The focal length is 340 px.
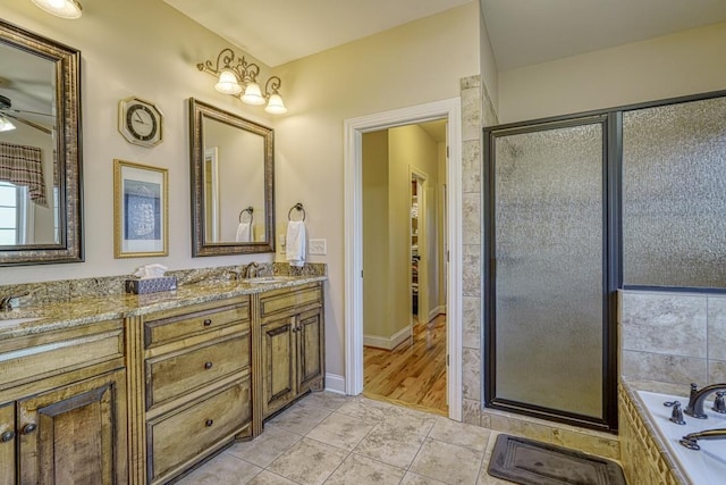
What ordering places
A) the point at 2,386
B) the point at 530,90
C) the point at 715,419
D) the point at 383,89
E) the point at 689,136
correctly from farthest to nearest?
the point at 530,90
the point at 383,89
the point at 689,136
the point at 715,419
the point at 2,386

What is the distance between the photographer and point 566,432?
6.59ft

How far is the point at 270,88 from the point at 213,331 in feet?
6.93

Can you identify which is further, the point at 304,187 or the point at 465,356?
the point at 304,187

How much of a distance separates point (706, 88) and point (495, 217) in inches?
77.1

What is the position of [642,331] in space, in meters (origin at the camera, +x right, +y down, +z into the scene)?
(1.51, 0.48, 1.84)

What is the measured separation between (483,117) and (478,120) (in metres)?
0.16

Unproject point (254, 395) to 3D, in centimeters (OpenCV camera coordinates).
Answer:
(-66, 94, 208)

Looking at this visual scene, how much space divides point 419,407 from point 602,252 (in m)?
1.59

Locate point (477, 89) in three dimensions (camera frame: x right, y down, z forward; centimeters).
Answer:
(73, -99, 219)

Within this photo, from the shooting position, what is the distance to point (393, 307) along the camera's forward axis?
3830 mm

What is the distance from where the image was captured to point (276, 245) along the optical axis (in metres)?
2.98

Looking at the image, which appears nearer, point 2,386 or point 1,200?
point 2,386

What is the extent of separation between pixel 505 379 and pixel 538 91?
252cm

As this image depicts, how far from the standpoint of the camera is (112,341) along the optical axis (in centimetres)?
143

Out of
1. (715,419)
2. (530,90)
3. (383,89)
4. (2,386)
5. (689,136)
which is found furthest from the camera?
(530,90)

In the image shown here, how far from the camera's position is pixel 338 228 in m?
2.71

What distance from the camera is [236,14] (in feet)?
7.63

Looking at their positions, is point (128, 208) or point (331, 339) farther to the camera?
point (331, 339)

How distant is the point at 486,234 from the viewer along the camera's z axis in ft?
7.48

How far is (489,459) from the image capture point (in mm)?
1871

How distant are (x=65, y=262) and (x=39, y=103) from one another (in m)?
0.78

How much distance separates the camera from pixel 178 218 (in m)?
2.27
